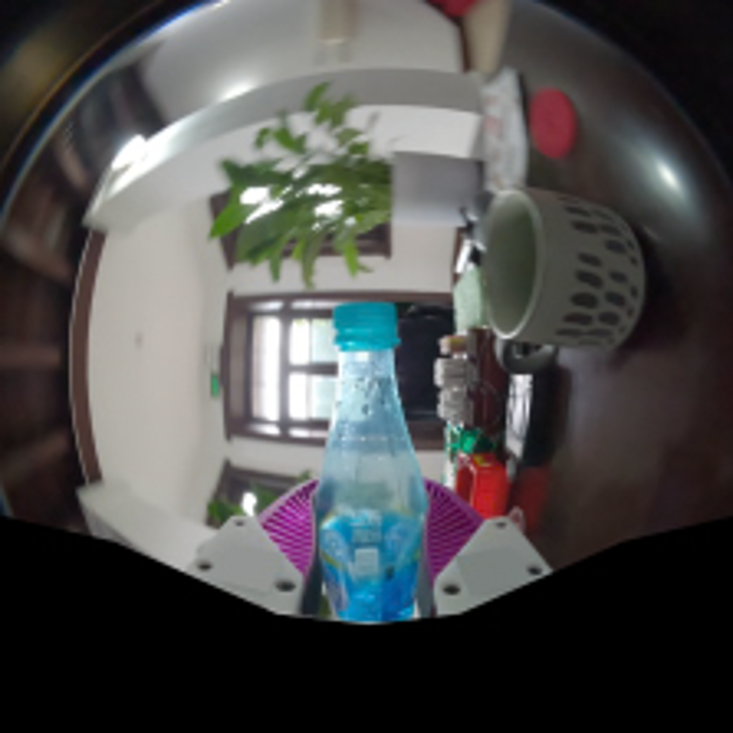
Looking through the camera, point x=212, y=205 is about 2.777 m away.
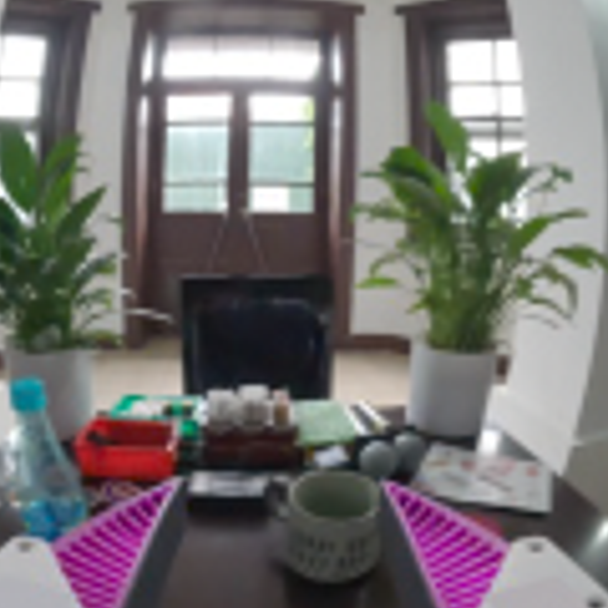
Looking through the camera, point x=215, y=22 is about 3.310 m away.
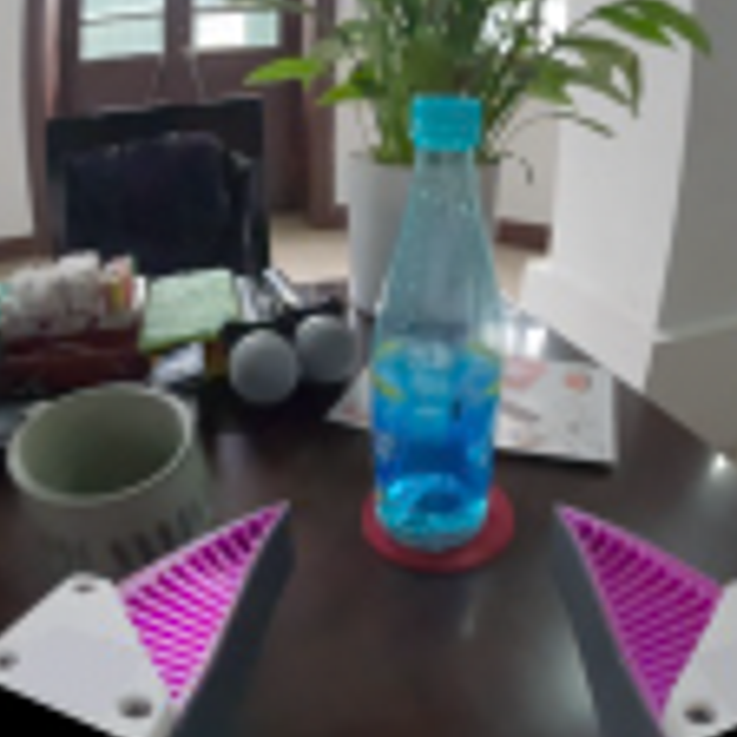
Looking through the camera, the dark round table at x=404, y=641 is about 0.252 m away.
